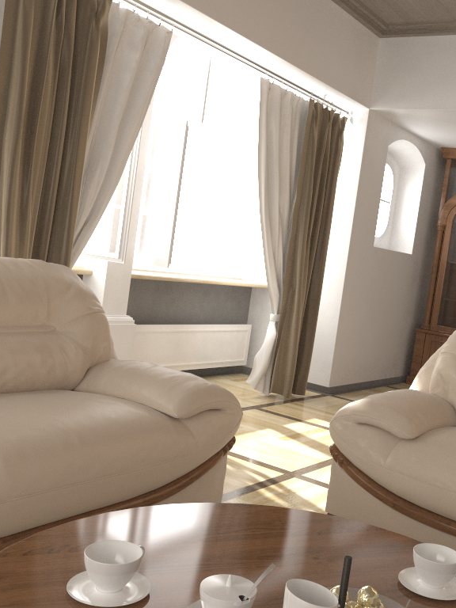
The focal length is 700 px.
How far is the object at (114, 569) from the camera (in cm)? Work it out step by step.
Endpoints: (84, 551), (144, 551)
Real size ≈ 11.1 cm
Size in the image = 144 − 84 = 60 px
Distance = focal length × real size ÷ size in the image = 700 × 11.1 ÷ 60 = 129.5 cm
